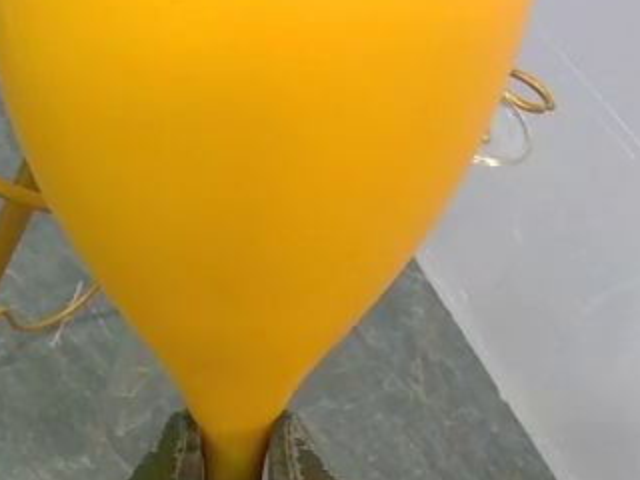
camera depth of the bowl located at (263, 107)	9.9 centimeters
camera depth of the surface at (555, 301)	79.0 centimeters
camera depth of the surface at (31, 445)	52.9 centimeters
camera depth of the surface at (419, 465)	69.4 centimeters
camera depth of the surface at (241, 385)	12.2 centimeters
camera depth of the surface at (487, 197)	84.1 centimeters
